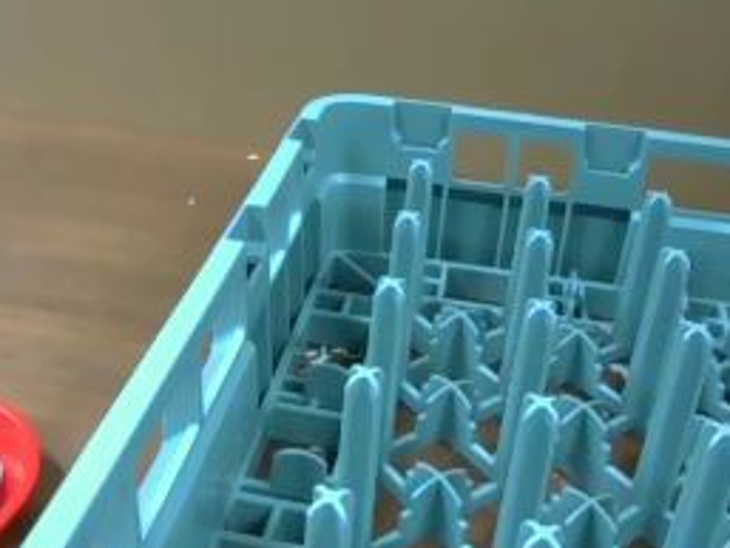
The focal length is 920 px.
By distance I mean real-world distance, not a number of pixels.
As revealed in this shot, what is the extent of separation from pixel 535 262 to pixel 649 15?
0.223 m

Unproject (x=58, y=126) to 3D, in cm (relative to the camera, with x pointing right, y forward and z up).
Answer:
(-22.1, 65.9, 10.7)

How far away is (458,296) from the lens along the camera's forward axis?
18.57 inches

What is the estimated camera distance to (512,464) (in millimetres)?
325

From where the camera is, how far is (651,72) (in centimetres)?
57.2

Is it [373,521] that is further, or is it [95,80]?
[95,80]

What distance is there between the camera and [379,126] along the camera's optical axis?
46.1 cm

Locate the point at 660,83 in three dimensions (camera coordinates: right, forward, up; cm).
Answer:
(18.8, 57.5, 12.1)

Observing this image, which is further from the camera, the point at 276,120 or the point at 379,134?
the point at 276,120

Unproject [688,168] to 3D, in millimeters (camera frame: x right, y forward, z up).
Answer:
(163, 458, 53)

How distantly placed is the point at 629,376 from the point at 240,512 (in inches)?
6.97

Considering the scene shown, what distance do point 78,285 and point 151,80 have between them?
8.22 inches

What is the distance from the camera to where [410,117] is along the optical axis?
45.9 cm

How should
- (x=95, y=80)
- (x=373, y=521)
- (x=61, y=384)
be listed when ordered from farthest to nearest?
(x=95, y=80) > (x=61, y=384) > (x=373, y=521)

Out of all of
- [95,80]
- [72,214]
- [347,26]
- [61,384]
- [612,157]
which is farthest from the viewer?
[95,80]

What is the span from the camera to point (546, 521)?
0.348 meters

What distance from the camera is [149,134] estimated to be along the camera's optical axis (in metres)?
0.654

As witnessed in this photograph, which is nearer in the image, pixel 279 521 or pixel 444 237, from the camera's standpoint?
pixel 279 521

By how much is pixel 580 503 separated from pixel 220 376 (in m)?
0.142

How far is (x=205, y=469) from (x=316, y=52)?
371 mm

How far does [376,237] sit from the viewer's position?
478 millimetres

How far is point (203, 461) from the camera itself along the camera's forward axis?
0.984 feet

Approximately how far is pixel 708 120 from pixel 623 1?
97 millimetres
